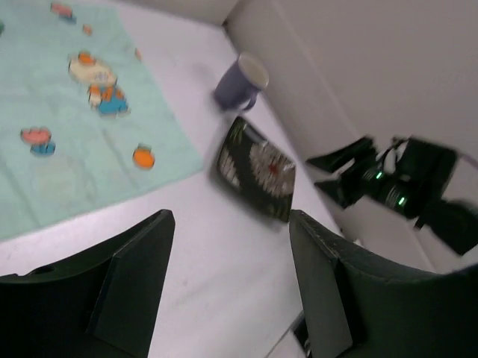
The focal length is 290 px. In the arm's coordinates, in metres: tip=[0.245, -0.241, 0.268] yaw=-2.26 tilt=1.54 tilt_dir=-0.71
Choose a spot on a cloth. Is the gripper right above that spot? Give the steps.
Cloth: at (92, 137)
Going straight down, the gripper lands at: (82, 311)
Error right in the picture ≈ -0.057 m (as if seen from straight overhead; perspective puts the point's pixel right of the landing spot)
Error up in the picture ≈ 0.220 m
Picture right, in the arm's axes = (cos(yaw), sin(yaw)) = (cos(-2.26), sin(-2.26)) = (-0.636, -0.772)
Picture up, in the arm's axes = (-sin(yaw), cos(yaw)) = (0.772, -0.636)
Move = error right × picture right + error up × picture up = -0.057 × (-0.636, -0.772) + 0.220 × (0.772, -0.636) = (0.206, -0.096) m
Goal = tip + move = (0.245, -0.241) + (0.206, -0.096) = (0.451, -0.337) m
Length of the move = √(0.206² + (-0.096)²) = 0.227 m
Lined up (within 0.02 m)? 0.227 ≥ 0.02, so no
